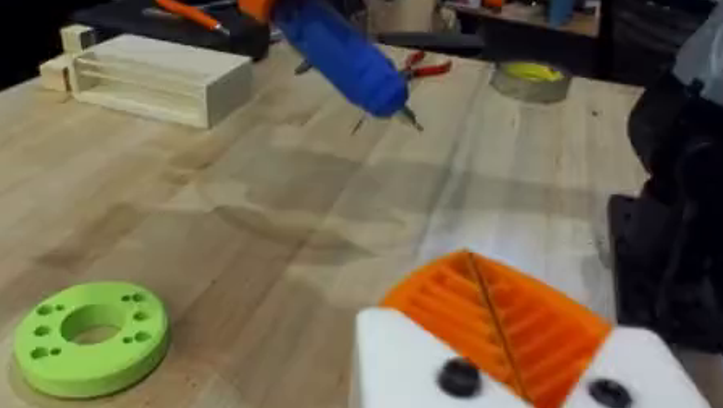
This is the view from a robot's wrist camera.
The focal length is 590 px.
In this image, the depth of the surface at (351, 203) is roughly 22 inches.
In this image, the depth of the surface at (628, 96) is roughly 34 inches.
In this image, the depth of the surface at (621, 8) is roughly 55 inches.
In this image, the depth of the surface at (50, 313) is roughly 14 inches.
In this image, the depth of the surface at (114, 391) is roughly 13 inches.
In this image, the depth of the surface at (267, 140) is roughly 25 inches.
